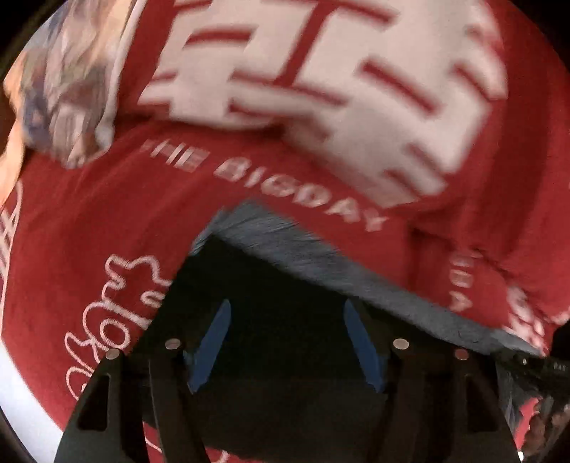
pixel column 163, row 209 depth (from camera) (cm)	18
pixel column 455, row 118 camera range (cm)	15
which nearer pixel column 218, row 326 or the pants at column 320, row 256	pixel column 218, row 326
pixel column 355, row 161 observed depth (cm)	24
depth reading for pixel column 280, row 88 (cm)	19
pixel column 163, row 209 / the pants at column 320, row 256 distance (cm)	15
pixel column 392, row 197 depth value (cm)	26
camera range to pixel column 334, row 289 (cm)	18
